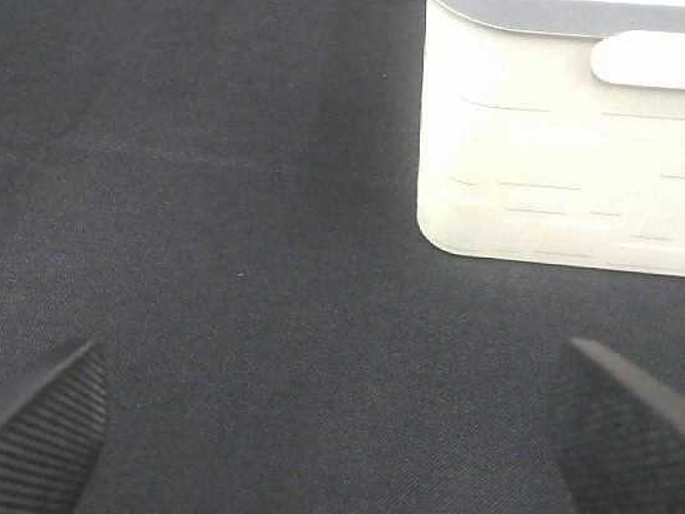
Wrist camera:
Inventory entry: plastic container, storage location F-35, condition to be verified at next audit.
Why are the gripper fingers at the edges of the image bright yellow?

The gripper fingers are not bright yellow; they are dark grey or black.

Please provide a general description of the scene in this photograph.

A pale plastic container with a grey rim rests on a dark fabric surface and is only partly in view. Two dark, ridged gripper fingers appear at the lower left and lower right edges. The surface between the fingers is clear of objects.

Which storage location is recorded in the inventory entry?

Location F-35.

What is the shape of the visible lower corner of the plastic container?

The visible lower corner of the container is rounded.

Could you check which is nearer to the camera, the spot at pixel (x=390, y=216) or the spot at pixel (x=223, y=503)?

The spot at pixel (x=223, y=503)

